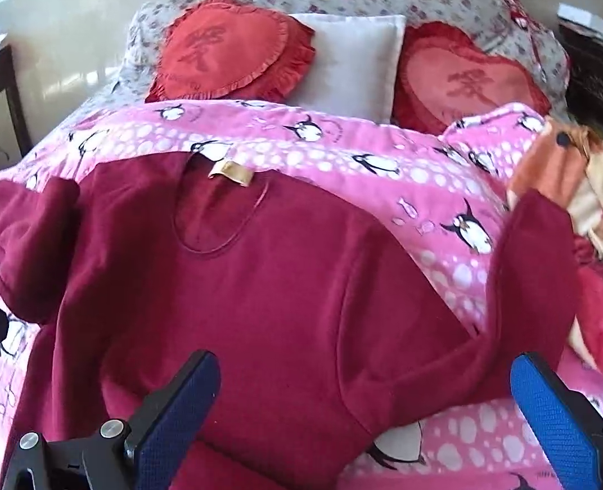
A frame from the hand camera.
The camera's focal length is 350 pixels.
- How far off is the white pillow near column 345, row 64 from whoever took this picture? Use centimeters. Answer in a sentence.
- The range from the camera to the white pillow near column 345, row 64 is 69.7 cm.
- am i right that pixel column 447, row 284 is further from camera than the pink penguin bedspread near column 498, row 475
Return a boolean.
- true
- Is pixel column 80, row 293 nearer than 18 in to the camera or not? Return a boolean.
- true
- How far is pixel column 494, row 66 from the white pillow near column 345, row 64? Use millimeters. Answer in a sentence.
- The direct distance between pixel column 494, row 66 and the white pillow near column 345, row 64 works out to 389 mm.
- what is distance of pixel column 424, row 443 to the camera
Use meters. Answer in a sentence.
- In this image, the depth of pixel column 424, row 443 is roughly 0.206 m.
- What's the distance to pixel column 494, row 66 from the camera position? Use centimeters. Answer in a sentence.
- Pixel column 494, row 66 has a depth from the camera of 69.7 cm.
